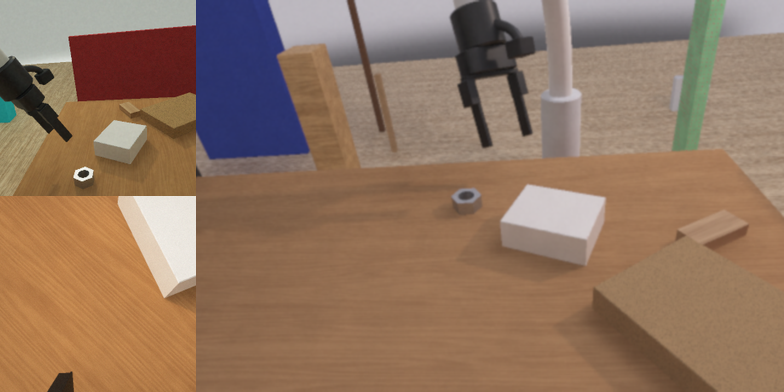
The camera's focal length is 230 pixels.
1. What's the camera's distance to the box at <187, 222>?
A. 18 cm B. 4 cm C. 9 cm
A
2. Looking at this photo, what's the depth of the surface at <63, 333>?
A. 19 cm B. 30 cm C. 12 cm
A
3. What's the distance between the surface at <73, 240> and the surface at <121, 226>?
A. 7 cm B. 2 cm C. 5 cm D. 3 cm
C
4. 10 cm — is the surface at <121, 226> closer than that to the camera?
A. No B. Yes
A
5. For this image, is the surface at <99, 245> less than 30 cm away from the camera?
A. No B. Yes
B
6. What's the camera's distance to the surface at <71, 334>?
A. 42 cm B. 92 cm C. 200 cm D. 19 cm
D
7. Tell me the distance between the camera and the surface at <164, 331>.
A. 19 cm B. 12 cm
A
